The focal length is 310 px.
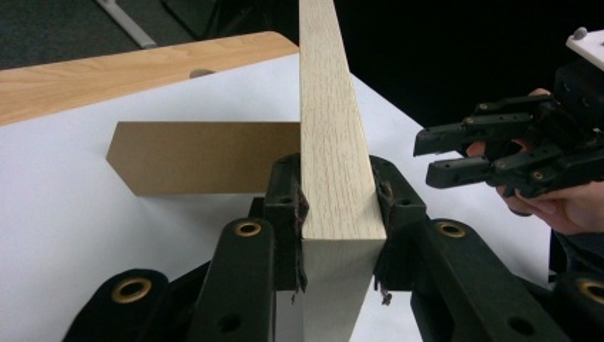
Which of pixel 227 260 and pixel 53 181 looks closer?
pixel 227 260

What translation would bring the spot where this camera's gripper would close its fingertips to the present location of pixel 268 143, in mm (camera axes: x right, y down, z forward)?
(-37, -31, 141)

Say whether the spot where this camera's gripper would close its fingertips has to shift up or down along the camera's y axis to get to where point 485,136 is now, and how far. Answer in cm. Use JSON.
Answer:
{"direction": "up", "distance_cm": 3.6}

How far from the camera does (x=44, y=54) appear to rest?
3.911 feet

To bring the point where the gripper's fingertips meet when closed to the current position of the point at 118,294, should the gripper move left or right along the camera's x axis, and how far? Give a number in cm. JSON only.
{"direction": "left", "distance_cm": 4.3}

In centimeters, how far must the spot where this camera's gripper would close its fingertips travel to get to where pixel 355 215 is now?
3.3

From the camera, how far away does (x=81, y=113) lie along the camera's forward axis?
0.971 ft

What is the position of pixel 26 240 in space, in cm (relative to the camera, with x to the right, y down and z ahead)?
(-18.8, 4.7, 20.9)

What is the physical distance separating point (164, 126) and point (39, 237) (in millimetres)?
115

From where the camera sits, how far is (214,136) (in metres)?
0.252

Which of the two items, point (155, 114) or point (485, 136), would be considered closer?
point (485, 136)

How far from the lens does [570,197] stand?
242 mm

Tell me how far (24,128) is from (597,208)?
478mm

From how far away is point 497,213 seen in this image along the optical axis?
0.456 meters

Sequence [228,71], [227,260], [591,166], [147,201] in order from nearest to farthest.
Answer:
[227,260] < [591,166] < [147,201] < [228,71]

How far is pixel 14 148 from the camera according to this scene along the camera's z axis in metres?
0.247

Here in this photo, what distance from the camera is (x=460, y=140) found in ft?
0.817

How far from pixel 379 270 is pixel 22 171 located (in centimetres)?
28.5

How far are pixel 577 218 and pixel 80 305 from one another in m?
0.389

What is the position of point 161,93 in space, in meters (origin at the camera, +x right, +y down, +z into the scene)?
(-0.162, -0.090, 0.356)

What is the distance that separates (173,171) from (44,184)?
9.5 centimetres

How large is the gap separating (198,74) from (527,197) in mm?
407

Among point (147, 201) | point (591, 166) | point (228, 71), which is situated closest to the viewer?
point (591, 166)

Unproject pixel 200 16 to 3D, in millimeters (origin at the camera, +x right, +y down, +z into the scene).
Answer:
(-614, -934, 1851)

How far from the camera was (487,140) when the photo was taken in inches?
9.85

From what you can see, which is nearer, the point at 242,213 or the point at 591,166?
the point at 591,166

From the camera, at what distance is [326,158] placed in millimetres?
96
